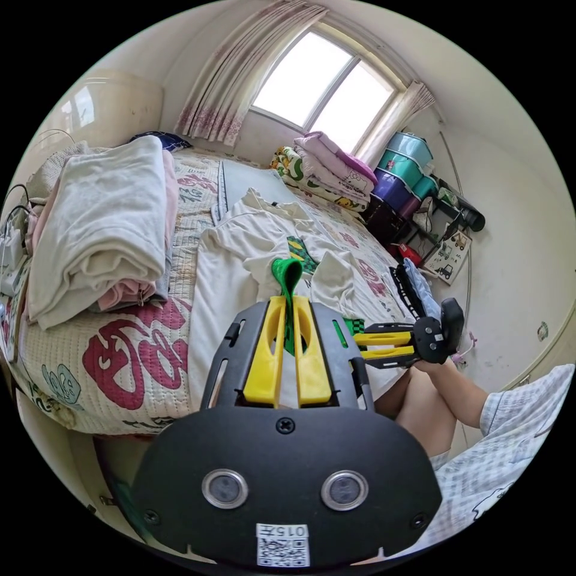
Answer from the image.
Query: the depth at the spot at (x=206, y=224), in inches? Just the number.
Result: 16.7
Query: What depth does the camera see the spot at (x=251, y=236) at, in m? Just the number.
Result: 0.402
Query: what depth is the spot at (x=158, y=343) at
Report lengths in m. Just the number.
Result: 0.185
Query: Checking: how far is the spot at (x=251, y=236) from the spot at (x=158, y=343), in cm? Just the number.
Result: 31.6
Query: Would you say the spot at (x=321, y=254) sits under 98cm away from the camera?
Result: Yes.
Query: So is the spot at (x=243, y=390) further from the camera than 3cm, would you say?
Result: Yes.
